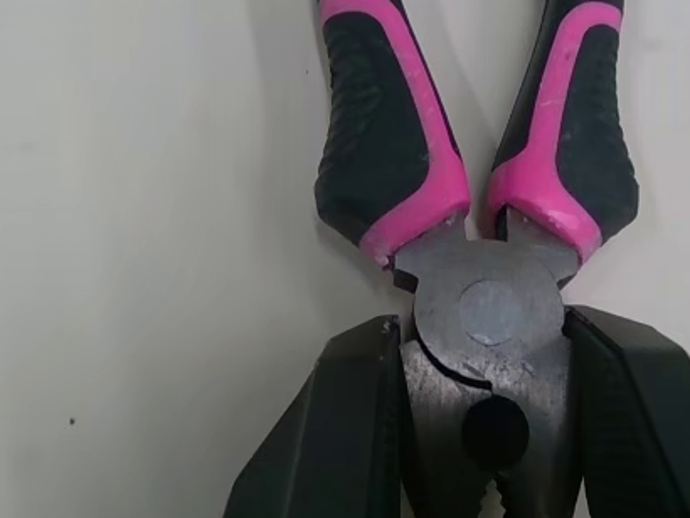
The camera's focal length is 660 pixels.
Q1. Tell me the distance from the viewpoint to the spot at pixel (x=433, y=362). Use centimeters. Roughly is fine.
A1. 8 centimeters

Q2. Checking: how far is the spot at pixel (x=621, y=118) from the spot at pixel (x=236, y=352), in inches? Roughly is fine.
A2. 3 inches

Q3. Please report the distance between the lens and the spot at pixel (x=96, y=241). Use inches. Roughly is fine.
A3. 5 inches

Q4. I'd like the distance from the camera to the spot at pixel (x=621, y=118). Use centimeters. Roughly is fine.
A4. 12 centimeters

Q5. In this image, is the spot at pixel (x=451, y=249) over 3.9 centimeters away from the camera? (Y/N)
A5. Y

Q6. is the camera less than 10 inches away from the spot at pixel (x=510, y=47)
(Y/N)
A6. Y

